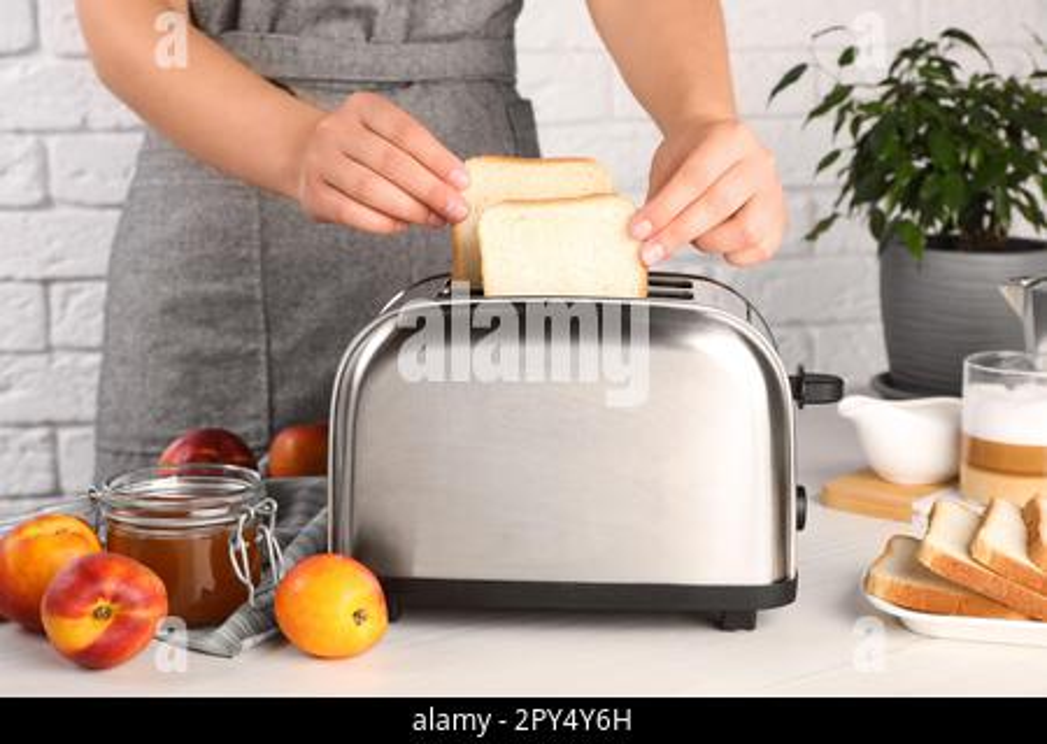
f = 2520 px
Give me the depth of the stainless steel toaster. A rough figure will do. 5 feet.
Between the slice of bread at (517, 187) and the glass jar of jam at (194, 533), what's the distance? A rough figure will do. 1 foot.
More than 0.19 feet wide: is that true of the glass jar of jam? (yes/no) Yes.
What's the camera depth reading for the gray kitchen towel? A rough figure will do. 5 feet.
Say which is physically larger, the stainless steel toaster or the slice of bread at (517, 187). The stainless steel toaster.
